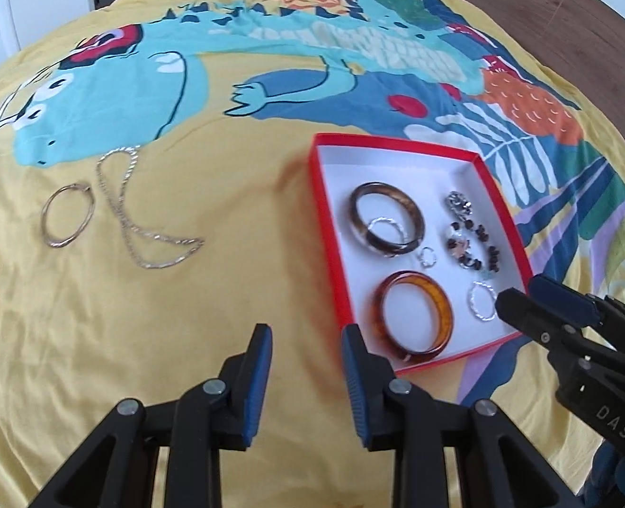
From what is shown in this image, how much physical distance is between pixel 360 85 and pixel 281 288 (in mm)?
314

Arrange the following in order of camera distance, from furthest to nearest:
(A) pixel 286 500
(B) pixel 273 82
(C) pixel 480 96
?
(C) pixel 480 96
(B) pixel 273 82
(A) pixel 286 500

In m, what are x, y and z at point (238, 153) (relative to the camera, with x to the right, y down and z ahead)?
(-0.072, -0.098, 0.266)

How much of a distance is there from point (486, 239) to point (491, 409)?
0.258 meters

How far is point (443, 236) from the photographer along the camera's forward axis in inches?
10.68

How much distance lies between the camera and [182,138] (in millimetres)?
262

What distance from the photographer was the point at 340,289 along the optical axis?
19.9 centimetres

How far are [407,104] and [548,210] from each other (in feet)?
0.852

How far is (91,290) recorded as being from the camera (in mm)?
187

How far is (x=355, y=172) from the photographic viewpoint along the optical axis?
0.917 feet

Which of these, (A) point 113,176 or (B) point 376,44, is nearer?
(A) point 113,176

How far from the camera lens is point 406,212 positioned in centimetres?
27.3

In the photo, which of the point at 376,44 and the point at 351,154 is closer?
the point at 351,154

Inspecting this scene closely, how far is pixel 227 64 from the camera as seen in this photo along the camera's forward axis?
0.342 m

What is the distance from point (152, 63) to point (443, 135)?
44.4 cm

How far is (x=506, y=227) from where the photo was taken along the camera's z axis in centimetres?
26.3

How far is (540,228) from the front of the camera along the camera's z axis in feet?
1.002

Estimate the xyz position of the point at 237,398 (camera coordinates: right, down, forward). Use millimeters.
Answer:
(-21, 41, 73)

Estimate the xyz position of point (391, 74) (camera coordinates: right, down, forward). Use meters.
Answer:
(0.130, -0.294, 0.400)

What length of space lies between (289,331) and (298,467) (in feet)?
0.334

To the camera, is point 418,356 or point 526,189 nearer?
point 418,356

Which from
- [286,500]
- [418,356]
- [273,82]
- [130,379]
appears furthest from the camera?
[273,82]

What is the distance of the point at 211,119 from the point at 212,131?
2.1cm
